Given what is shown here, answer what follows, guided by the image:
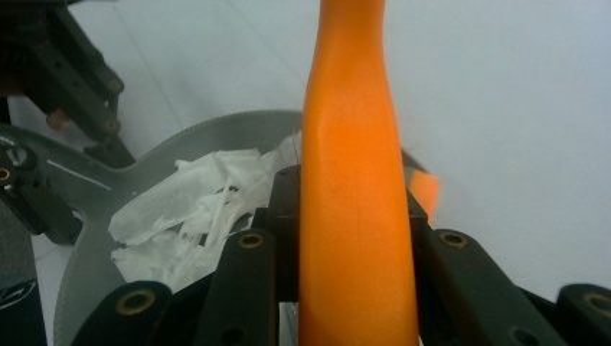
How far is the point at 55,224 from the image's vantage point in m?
0.155

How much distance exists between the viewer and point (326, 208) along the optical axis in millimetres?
73

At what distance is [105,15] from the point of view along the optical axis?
11.76 inches

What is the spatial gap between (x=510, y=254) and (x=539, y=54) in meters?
0.165

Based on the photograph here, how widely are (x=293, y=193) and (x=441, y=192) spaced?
0.400ft

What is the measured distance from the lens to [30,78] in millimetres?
182

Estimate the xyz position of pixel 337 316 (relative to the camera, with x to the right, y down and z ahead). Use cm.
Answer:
(0.7, 3.0, 6.4)

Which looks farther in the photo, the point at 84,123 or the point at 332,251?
the point at 84,123

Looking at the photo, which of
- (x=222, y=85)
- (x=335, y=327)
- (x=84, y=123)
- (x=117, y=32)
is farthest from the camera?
(x=117, y=32)

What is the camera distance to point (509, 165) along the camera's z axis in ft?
0.619

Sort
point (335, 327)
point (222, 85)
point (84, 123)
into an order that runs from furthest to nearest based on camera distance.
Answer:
point (222, 85) > point (84, 123) > point (335, 327)

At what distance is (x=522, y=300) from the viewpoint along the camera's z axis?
0.177 ft

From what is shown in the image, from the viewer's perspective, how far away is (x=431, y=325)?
67mm

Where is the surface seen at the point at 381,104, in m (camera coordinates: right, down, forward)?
(0.020, -0.018, 0.084)

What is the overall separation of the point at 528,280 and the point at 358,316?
13.9 centimetres

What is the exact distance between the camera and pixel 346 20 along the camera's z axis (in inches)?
3.55

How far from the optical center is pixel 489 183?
0.183 m

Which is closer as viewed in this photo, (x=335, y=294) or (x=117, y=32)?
(x=335, y=294)

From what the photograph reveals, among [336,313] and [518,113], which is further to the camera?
[518,113]

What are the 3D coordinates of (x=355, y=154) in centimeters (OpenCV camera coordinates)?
(1.2, -0.4, 7.7)

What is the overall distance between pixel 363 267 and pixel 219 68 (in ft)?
0.734

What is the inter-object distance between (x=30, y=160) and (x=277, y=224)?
143 millimetres

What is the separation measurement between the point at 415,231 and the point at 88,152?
203mm
